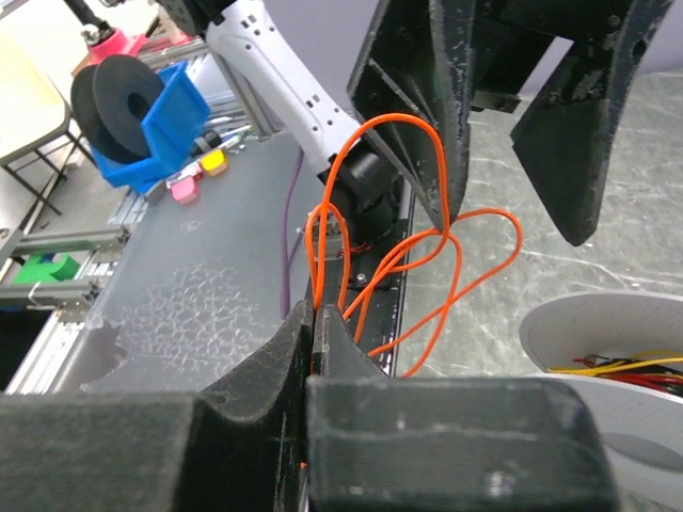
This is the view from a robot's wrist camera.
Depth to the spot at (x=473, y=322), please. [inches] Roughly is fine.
about 20 inches

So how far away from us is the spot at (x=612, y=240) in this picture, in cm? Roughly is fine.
about 53 centimeters

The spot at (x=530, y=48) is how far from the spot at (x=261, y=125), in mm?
about 696 millimeters

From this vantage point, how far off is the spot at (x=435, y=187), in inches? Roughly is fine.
about 7 inches

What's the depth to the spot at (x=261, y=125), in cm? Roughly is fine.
about 85 centimeters

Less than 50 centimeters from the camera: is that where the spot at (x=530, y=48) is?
yes

